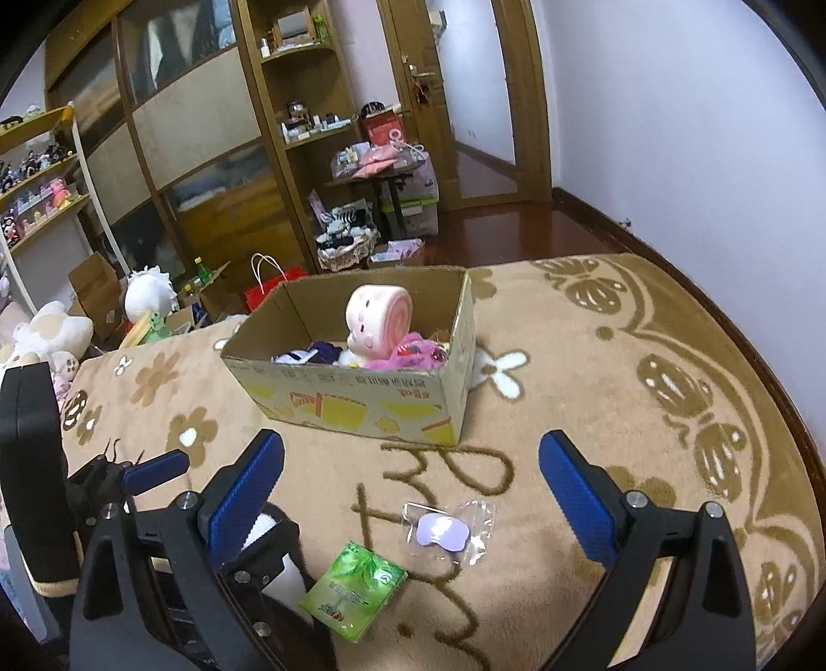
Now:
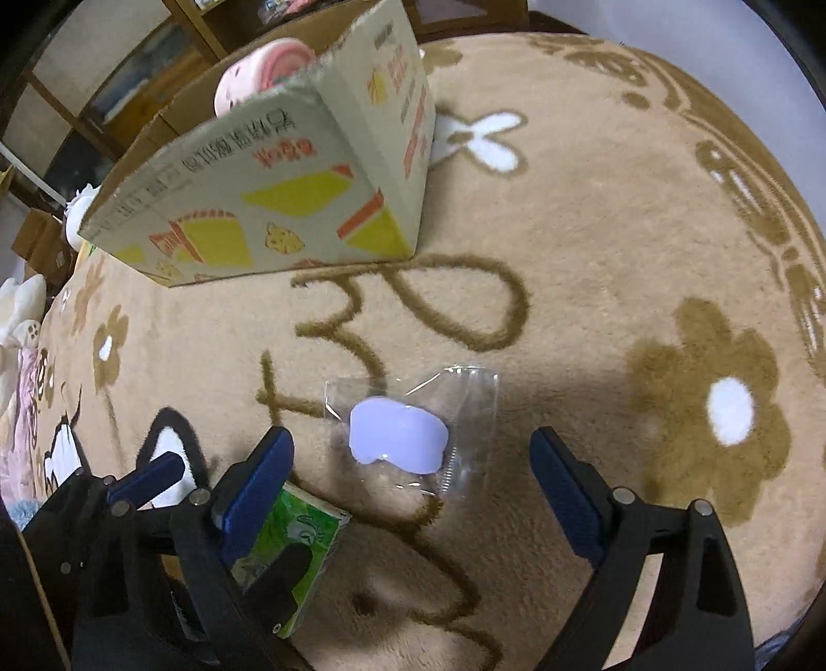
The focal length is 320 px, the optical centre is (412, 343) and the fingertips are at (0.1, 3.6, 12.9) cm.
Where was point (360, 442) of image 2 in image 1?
[423, 533]
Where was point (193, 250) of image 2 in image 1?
[319, 410]
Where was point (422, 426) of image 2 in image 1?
[457, 527]
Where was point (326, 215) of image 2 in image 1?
[419, 420]
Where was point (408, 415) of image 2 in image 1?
[450, 521]
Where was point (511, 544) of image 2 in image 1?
[499, 593]
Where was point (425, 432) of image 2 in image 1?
[458, 530]
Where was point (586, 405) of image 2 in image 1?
[539, 522]
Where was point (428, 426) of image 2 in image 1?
[460, 527]
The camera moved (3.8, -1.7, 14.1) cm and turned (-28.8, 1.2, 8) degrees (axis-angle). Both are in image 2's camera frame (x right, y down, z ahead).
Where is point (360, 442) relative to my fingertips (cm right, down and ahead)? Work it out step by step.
Same point in image 1: (423, 533)
Lens distortion: too large to triangulate
Depth ≈ 12.7 cm
Right of the camera ≈ -2.2 cm
Down from the camera ≈ 4.1 cm
From the fingertips = (right, down, depth) - fingertips = (-2.2, 4.1, 12.7) - (0.1, 3.6, 12.9) = (-2.3, 0.5, -0.2) cm
Between the fingers? maybe
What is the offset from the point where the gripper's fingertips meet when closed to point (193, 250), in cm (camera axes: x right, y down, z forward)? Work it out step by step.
Same point in image 1: (319, 410)
Lens distortion: too large to triangulate
Depth ≈ 15.8 cm
Right of the camera ≈ -13.5 cm
Down from the camera ≈ -5.7 cm
From the fingertips = (right, down, depth) - fingertips = (-13.5, -5.7, 15.8) - (0.1, 3.6, 12.9) = (-13.6, -9.3, 2.9) cm
Between the fingers? no
